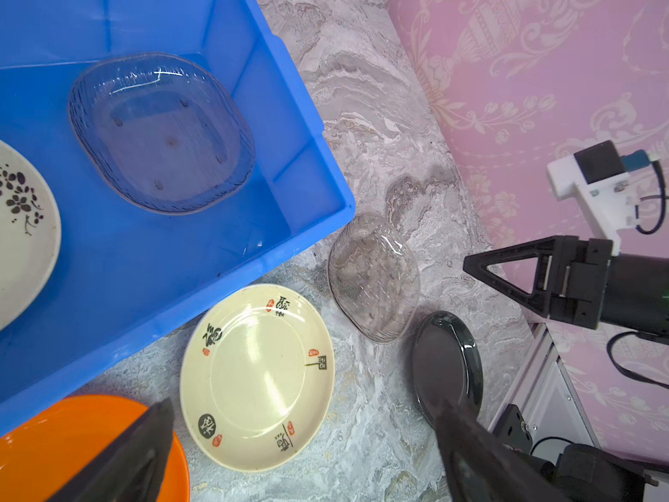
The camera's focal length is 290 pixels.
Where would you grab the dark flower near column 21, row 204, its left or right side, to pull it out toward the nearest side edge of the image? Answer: left
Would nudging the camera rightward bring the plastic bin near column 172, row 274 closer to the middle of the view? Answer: no
